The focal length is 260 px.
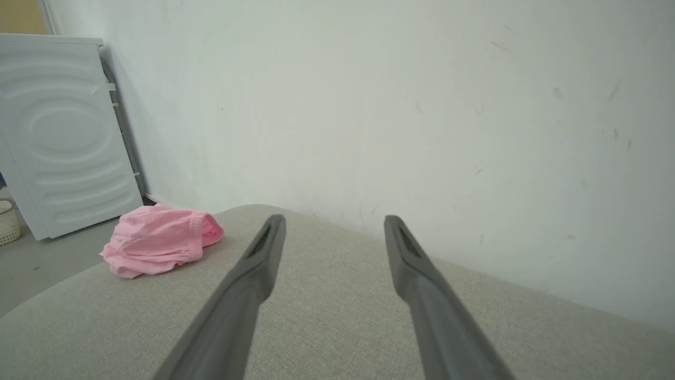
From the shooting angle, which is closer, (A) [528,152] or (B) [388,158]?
(A) [528,152]

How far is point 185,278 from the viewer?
36.3 cm

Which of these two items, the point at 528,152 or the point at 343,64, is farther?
the point at 343,64

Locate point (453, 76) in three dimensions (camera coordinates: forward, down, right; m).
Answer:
(0.420, -0.185, 0.191)

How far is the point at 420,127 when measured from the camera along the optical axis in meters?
0.481

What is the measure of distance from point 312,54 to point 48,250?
1.605m

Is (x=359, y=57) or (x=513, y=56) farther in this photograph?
(x=359, y=57)

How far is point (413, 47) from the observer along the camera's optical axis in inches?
17.35

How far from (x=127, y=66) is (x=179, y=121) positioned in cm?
46.2

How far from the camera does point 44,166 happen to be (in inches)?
45.23

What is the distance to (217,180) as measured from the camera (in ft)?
3.298

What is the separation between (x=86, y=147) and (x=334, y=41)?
1.432 meters

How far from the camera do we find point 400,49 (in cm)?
45.5

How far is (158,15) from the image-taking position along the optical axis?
87.4 cm

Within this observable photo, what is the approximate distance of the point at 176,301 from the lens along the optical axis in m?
0.323

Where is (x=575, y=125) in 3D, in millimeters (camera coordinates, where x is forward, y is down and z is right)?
(351, -90, 334)

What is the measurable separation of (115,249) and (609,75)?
726mm

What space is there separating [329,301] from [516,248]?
354 mm

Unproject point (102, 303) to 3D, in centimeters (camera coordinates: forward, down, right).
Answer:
(33.3, 15.0, -30.9)

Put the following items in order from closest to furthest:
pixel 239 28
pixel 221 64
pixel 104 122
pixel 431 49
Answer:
pixel 431 49 < pixel 239 28 < pixel 221 64 < pixel 104 122

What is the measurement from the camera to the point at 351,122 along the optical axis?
1.856 feet

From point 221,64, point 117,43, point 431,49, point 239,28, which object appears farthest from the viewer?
point 117,43

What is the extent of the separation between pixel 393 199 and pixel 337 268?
0.243 m
